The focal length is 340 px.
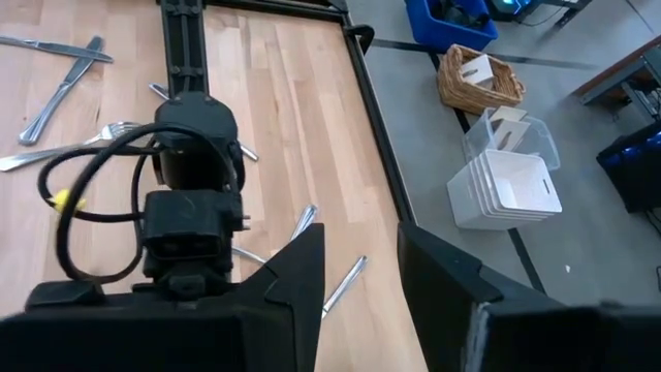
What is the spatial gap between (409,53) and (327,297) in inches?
82.17

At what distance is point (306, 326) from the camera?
7.1 cm

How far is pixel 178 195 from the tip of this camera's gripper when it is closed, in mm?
152

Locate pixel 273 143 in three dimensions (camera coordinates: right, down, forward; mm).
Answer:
(-99, -72, 597)

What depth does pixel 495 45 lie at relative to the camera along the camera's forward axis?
8.712ft

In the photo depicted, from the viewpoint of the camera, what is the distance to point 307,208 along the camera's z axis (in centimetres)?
56.1

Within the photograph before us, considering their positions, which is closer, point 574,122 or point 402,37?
point 402,37

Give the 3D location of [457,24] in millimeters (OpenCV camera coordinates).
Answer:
(891, -1107, 2319)

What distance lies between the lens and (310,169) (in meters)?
0.598

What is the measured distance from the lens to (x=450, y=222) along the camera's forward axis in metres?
1.714

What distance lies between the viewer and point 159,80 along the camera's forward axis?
22.78 inches

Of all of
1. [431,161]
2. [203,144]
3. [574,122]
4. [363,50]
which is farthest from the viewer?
[574,122]

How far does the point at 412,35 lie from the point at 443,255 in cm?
255.2

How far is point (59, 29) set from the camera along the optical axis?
55.9 centimetres

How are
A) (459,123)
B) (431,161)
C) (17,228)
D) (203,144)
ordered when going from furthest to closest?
(459,123), (431,161), (17,228), (203,144)

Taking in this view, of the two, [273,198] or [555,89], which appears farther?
[555,89]

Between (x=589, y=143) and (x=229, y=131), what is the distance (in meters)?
2.991

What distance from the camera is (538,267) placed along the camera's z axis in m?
1.779

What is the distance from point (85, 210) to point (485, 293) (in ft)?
1.751

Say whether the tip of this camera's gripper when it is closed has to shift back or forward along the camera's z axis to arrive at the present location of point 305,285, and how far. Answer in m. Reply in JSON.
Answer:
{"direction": "back", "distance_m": 0.040}

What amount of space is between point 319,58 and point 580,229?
2.085 m

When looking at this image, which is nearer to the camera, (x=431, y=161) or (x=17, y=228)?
(x=17, y=228)

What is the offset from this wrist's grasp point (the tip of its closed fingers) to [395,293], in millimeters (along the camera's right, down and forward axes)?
(97, 161, 436)

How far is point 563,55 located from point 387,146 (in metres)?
3.213

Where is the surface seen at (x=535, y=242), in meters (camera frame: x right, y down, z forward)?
(1.148, 0.327, 1.851)

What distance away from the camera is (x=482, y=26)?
2.432 metres

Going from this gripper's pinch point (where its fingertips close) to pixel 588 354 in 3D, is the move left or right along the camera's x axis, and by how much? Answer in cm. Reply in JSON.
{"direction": "right", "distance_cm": 1.9}
